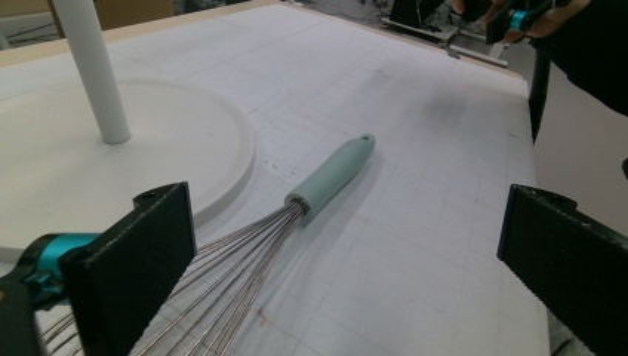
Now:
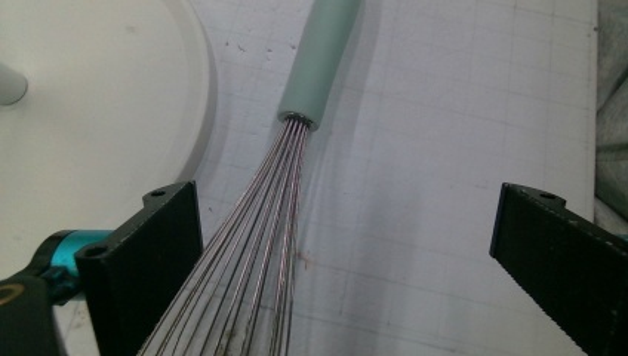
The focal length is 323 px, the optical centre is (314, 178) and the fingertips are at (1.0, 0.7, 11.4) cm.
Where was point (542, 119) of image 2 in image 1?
[497, 276]
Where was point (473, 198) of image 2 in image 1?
[430, 317]
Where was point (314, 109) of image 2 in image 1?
[314, 202]
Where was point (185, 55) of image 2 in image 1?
[237, 155]
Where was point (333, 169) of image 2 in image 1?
[314, 257]
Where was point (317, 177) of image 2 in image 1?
[299, 257]
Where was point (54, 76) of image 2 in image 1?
[148, 139]
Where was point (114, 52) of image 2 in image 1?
[194, 141]
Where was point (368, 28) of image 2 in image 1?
[367, 182]
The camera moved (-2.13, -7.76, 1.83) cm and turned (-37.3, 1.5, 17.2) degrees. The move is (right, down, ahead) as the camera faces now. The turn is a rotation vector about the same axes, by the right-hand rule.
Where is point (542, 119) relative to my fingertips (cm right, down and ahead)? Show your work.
Match in image 1: (497, 276)
Lens distortion: small
With the camera's turn undone = (497, 276) rotated by (37.3, -1.5, -17.2) degrees = (488, -2)
Shift in y = -2 - 119 = -121 px
Pixels from centre = -2 - 178 = -180 px
Depth = (focal length * move down - pixels from centre * move ahead) / shift = (323 * (-7.76) - (-180) * 1.83) / (-121) = (-2506.48 - (-329.4)) / (-121) = -2177.08 / (-121) = 18.0 cm
Right of the camera: about 12.9 cm
Down from the camera: about -3.3 cm
Offset = (right, down, depth) - fingertips = (12.9, -3.3, 18.0) - (1.0, 0.7, 11.4) = (11.9, -4.0, 6.6) cm
Would closing now pinch that exact spot? no
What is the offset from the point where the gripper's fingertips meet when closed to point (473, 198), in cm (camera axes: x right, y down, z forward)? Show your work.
Match in image 1: (430, 317)
Lens distortion: small
With the camera's turn undone = (430, 317) rotated by (37.3, -1.5, -17.2) degrees = (421, 62)
Shift in y = 62 - 198 = -136 px
Pixels from centre = 62 - 178 = -116 px
Depth = (focal length * move down - pixels from centre * move ahead) / shift = (323 * (-7.76) - (-116) * 1.83) / (-136) = (-2506.48 - (-212.28)) / (-136) = -2294.2 / (-136) = 16.9 cm
Right of the camera = (x - centre x) * depth / focal length = (473 - 314) * 16.9 / 323 = 8.3 cm
Down from the camera = (y - centre y) * depth / focal length = (198 - 178) * 16.9 / 323 = 1.0 cm
Offset = (right, down, depth) - fingertips = (8.3, 1.0, 16.9) - (1.0, 0.7, 11.4) = (7.3, 0.3, 5.5) cm
Would closing now pinch that exact spot? no
